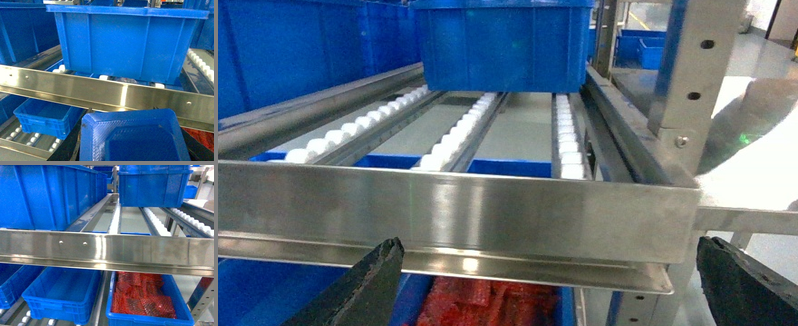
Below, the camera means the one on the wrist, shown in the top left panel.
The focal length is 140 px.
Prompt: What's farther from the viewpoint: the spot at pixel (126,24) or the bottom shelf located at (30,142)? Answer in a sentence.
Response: Of the spot at pixel (126,24) and the bottom shelf located at (30,142), the more remote from the camera is the bottom shelf located at (30,142).

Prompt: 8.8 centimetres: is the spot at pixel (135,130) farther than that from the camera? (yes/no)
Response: no

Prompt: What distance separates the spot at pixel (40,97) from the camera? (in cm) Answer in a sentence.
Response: The camera sees the spot at pixel (40,97) at a depth of 38.2 centimetres.

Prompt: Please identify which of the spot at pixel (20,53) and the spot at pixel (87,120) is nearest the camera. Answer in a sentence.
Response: Looking at the spot at pixel (20,53) and the spot at pixel (87,120), the camera sits closer to the spot at pixel (87,120).

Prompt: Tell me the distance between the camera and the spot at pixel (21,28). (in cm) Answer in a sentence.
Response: From where the picture was taken, the spot at pixel (21,28) is about 41.2 centimetres away.

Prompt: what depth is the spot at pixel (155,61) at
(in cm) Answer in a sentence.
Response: The spot at pixel (155,61) has a depth from the camera of 32.1 centimetres.

